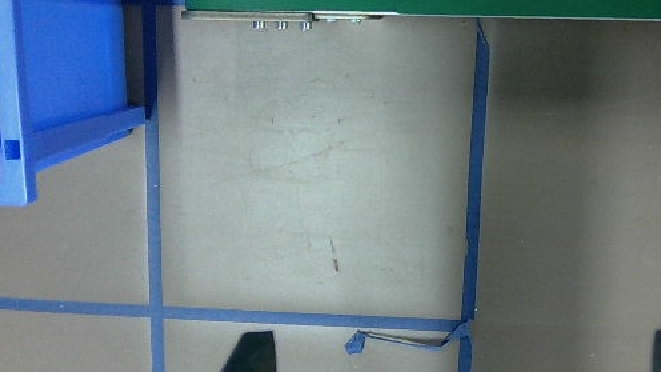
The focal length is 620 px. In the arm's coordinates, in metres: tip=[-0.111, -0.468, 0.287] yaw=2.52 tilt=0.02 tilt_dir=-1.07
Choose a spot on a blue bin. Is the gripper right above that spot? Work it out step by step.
Blue bin: at (59, 51)
Where the gripper would land: (448, 156)
Error right in the picture ≈ -0.228 m
Error up in the picture ≈ 0.080 m
Picture right, in the arm's axes = (cos(yaw), sin(yaw)) = (cos(2.52), sin(2.52)) = (-0.813, 0.582)
Picture up, in the arm's axes = (-sin(yaw), cos(yaw)) = (-0.582, -0.813)
Move = error right × picture right + error up × picture up = -0.228 × (-0.813, 0.582) + 0.080 × (-0.582, -0.813) = (0.139, -0.198) m
Goal = tip + move = (-0.111, -0.468) + (0.139, -0.198) = (0.028, -0.666) m
Length of the move = √(0.139² + (-0.198)²) = 0.242 m
Lined up (within 0.02 m)? 0.242 ≥ 0.02, so no
